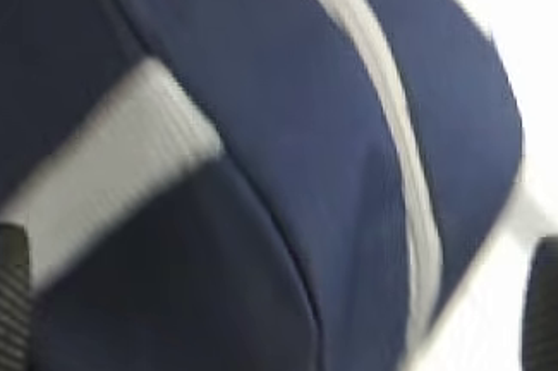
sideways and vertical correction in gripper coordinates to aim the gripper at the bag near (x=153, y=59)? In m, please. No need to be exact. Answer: It's 0.03 meters left and 0.02 meters up.
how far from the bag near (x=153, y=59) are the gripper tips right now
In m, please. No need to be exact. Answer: 0.06 meters in a straight line.
